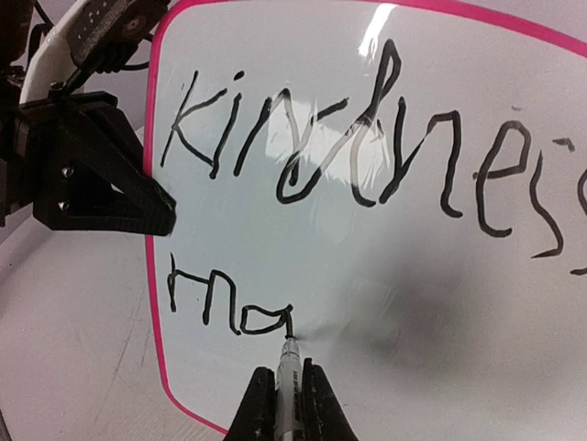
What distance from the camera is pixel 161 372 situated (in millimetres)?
205

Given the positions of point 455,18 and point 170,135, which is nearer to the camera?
point 455,18

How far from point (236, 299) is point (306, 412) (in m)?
0.093

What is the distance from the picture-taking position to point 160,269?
0.562 ft

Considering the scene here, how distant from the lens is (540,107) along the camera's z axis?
0.083m

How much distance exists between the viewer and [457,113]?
97 millimetres

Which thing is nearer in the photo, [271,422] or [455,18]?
[271,422]

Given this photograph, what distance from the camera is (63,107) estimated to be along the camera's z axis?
0.135 metres

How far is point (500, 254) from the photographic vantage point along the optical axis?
10.3cm

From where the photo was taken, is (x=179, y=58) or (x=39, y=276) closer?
(x=179, y=58)

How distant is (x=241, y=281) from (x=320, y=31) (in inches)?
4.59

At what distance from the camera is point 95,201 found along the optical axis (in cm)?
16.1

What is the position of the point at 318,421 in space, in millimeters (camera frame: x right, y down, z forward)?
(7, 46, 63)

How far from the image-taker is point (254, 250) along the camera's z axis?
14.3cm

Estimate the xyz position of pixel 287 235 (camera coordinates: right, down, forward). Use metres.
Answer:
(0.000, 0.006, 0.135)

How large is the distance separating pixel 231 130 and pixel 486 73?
0.343 ft

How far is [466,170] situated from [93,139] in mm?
167
